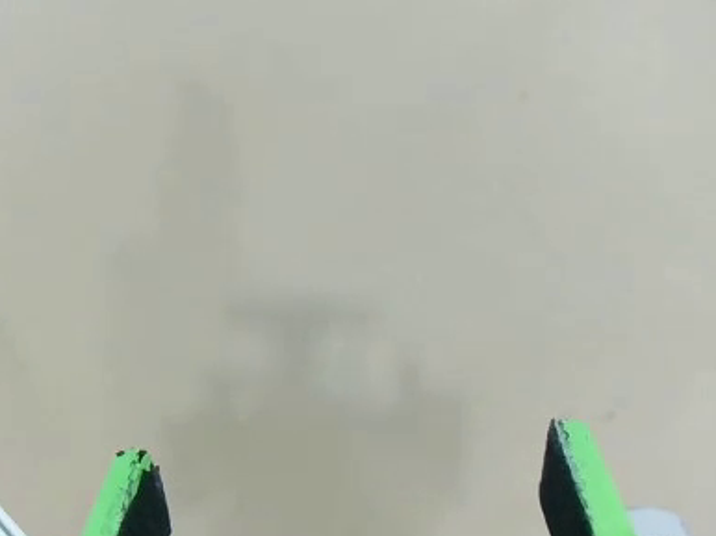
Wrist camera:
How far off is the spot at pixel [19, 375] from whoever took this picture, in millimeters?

The depth is 344 millimeters.

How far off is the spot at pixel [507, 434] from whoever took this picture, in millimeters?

The depth is 375 millimeters.

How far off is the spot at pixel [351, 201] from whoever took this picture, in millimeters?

The depth is 385 millimeters.

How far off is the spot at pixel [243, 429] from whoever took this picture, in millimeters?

The depth is 357 millimeters.

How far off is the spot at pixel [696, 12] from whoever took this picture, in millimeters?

The depth is 437 millimeters.

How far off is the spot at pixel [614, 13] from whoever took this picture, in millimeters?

The depth is 426 millimeters.

